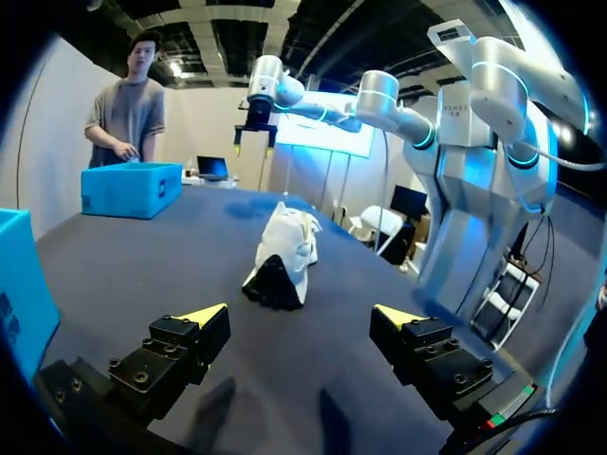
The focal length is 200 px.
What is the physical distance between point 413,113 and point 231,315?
735 millimetres

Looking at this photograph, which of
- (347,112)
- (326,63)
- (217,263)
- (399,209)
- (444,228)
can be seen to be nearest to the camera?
(217,263)

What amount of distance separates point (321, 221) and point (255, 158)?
6.210ft

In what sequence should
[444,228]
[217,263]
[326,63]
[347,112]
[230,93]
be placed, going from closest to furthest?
[217,263] → [444,228] → [347,112] → [230,93] → [326,63]

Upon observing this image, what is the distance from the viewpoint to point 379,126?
532 millimetres

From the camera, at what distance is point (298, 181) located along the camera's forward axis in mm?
2388

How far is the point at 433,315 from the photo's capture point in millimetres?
292

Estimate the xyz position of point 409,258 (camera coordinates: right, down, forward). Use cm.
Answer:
(147.5, 35.7, 246.5)

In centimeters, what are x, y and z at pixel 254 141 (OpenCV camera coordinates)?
(-58.4, -112.1, 225.8)

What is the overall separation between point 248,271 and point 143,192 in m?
0.389

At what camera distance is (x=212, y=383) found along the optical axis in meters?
0.132

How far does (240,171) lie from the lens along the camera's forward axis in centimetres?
234.7

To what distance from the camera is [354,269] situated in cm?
42.9

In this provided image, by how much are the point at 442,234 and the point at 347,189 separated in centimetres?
196.7

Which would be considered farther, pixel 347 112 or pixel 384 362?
pixel 347 112

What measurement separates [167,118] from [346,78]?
13.725 feet

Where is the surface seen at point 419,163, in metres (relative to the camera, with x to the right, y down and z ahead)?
(0.442, -0.259, 0.629)

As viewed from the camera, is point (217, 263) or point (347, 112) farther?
point (347, 112)

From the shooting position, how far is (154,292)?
219 millimetres

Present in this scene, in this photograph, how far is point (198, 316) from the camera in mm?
82

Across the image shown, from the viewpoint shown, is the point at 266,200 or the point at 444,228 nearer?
the point at 444,228

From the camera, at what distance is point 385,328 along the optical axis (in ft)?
0.286

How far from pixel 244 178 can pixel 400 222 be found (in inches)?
74.57
